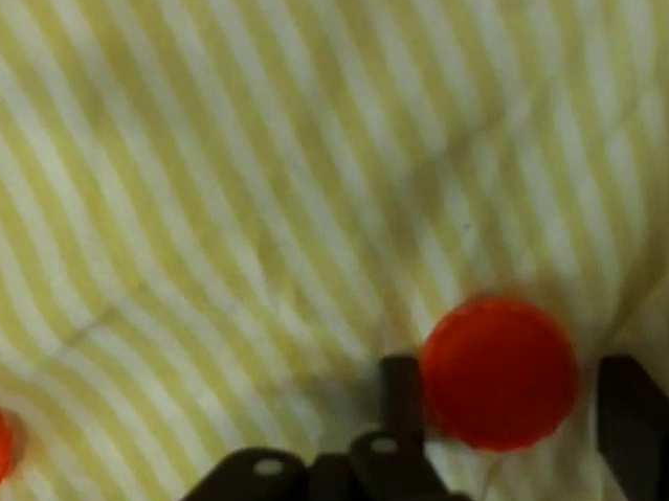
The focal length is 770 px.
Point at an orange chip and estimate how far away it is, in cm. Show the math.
Pixel: (500, 373)
Endpoints: (420, 374), (582, 374)
Apparent size = 582 - 420 = 162 px
Real size ≈ 3.2 cm
Depth = focal length * real size / apparent size = 770 * 3.2 / 162 = 15.2 cm
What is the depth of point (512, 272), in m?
0.15
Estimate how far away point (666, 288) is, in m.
0.15
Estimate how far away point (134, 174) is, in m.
0.14
